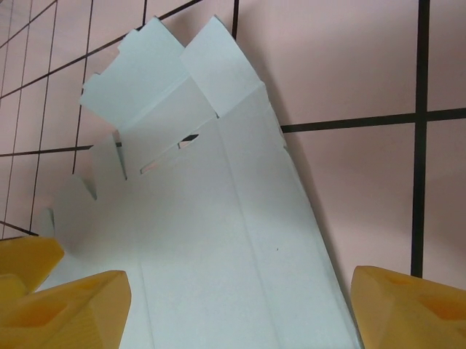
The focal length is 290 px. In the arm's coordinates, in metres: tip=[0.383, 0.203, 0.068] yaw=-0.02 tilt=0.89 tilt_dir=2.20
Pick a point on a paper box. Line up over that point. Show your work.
Paper box: at (219, 241)
Spot straight below the gripper: (308, 267)
Gap right in the picture ≈ -0.053 m
Gap up in the picture ≈ 0.013 m
Picture right, in the arm's axes = (cos(yaw), sin(yaw)) = (cos(-0.02), sin(-0.02)) = (1.000, -0.020)
Picture up, in the arm's axes = (-sin(yaw), cos(yaw)) = (0.020, 1.000)
Move = gap right × picture right + gap up × picture up = -0.053 × (1.000, -0.020) + 0.013 × (0.020, 1.000) = (-0.053, 0.014) m
New position = tip + move = (0.383, 0.203) + (-0.053, 0.014) = (0.330, 0.217) m
Length of the move = √((-0.053)² + 0.014²) = 0.055 m
Lined up before moving (within 0.02 m)? 0.055 ≥ 0.02, so no
